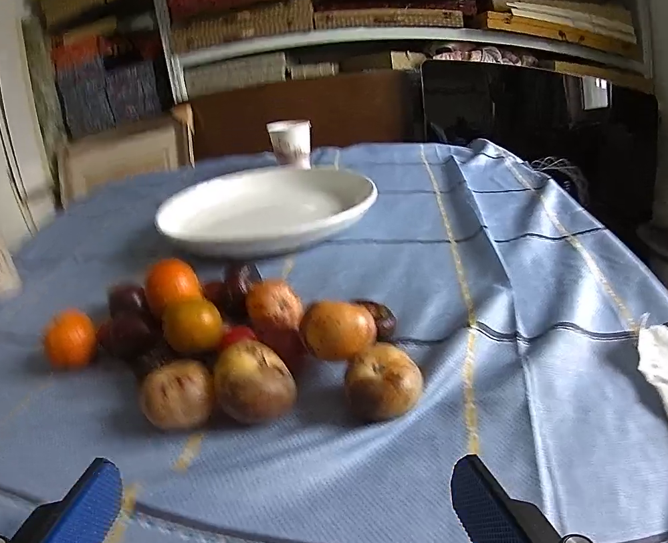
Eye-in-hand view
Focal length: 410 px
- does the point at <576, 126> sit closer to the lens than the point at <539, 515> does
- no
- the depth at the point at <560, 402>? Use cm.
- ~21 cm
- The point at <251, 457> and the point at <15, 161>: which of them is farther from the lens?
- the point at <15, 161>
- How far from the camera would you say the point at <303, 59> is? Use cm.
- ~148 cm
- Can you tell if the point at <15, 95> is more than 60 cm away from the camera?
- yes
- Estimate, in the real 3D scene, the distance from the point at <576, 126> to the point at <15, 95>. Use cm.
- ~220 cm
